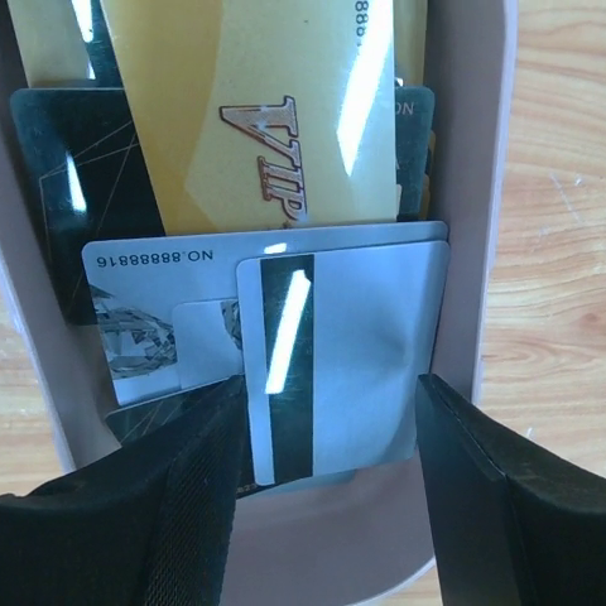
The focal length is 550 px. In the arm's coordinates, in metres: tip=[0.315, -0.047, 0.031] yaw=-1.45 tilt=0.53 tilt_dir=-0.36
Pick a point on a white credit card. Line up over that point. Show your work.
White credit card: pixel (150, 274)
Spot straight below the gripper: (334, 376)
Offset right in the image ≈ -0.043 m
Offset up in the image ≈ 0.034 m
Image right, in the arm's axes = (cos(yaw), sin(yaw)) = (cos(-1.45), sin(-1.45)) = (0.121, -0.993)
Image up, in the arm's axes = (-sin(yaw), cos(yaw)) = (0.993, 0.121)
Move = offset right * image right + offset up * image up = -0.043 * (0.121, -0.993) + 0.034 * (0.993, 0.121) = (0.029, 0.047) m
Goal = tip + move = (0.315, -0.047) + (0.029, 0.047) = (0.344, 0.000) m
Distance to move = sqrt(0.029^2 + 0.047^2) = 0.055 m
Lined up to begin with (within 0.02 m)? 0.055 >= 0.02, so no
